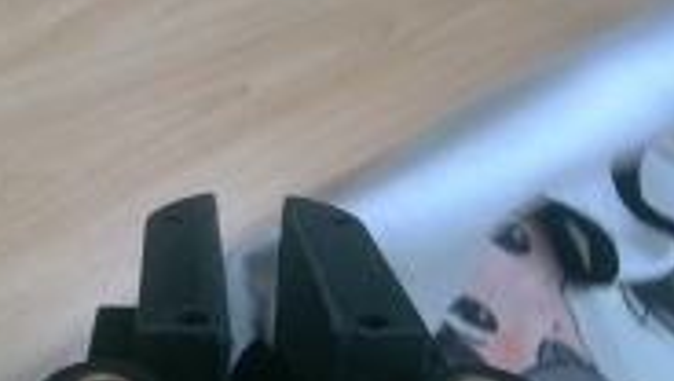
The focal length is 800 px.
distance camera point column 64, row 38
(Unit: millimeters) About 284 mm
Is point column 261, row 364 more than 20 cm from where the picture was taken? No
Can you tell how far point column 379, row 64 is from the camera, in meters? About 0.343 m
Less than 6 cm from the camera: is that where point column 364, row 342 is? No
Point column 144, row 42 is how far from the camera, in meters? About 0.299 m
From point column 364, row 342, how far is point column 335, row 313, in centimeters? About 0.5 cm
